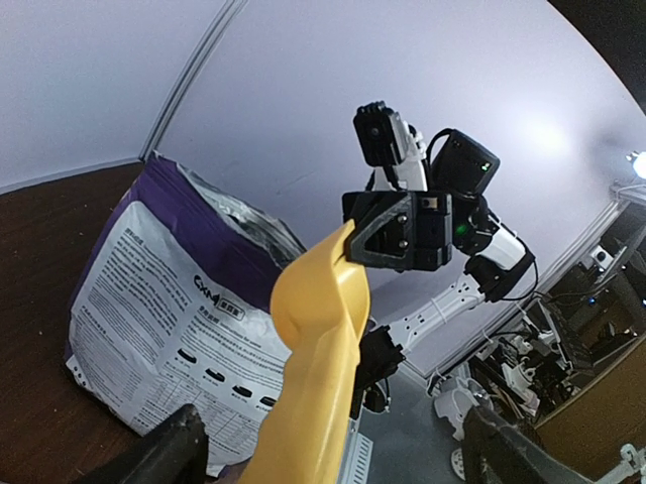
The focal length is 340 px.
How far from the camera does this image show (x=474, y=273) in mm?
596

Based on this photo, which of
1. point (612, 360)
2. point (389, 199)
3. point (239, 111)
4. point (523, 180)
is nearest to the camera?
point (389, 199)

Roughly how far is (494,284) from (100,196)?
80.6 cm

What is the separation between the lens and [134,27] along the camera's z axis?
489mm

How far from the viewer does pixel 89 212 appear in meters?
0.547

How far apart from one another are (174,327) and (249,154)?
2.029 feet

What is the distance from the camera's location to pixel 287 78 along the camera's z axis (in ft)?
2.341

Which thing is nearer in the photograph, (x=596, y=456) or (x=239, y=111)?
(x=239, y=111)

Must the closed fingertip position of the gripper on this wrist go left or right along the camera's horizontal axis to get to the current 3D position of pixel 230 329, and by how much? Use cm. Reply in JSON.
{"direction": "left", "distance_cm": 8.1}

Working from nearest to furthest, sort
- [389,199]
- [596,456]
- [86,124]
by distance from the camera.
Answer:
1. [389,199]
2. [86,124]
3. [596,456]

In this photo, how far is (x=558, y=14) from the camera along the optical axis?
1.720 feet

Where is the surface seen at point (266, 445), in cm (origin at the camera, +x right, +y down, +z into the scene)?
(-1.9, 5.8, 9.0)

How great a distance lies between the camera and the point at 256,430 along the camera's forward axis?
11.38 inches

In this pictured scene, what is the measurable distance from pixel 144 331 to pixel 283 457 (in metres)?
0.238

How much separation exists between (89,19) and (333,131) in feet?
1.840

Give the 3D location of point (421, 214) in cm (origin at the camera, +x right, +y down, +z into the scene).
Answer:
(7.7, -3.3, 28.3)

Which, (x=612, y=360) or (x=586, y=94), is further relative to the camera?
(x=612, y=360)

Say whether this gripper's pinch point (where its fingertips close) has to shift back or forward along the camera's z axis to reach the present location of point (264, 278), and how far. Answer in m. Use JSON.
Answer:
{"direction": "forward", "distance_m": 0.158}

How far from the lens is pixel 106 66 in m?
0.498

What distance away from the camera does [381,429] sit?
629 millimetres

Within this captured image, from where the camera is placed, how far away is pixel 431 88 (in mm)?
659

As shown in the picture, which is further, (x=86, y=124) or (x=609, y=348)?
(x=609, y=348)

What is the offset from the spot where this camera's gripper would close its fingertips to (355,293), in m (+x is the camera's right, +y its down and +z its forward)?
(0.015, -0.025, 0.133)

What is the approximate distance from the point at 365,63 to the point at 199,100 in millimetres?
429

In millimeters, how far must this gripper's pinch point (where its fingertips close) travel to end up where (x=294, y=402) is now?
17

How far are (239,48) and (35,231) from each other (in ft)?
2.001

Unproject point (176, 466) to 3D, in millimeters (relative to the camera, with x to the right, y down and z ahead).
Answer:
(-43, 58, 74)
